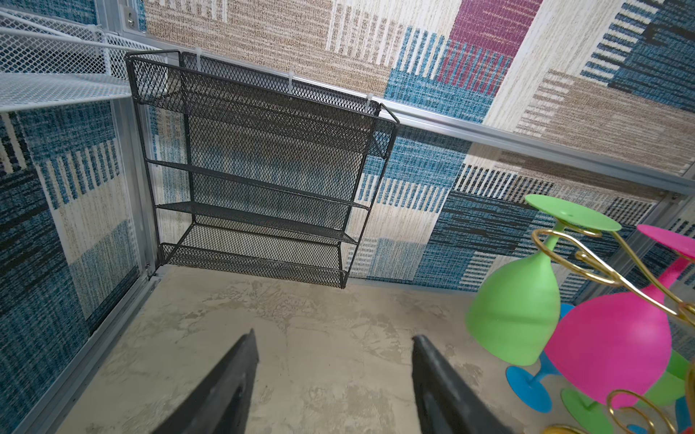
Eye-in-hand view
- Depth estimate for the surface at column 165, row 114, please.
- 44.0 cm
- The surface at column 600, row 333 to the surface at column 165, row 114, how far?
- 67.9 cm
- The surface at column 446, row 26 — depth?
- 40.6 cm
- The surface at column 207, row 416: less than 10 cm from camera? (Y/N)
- Y
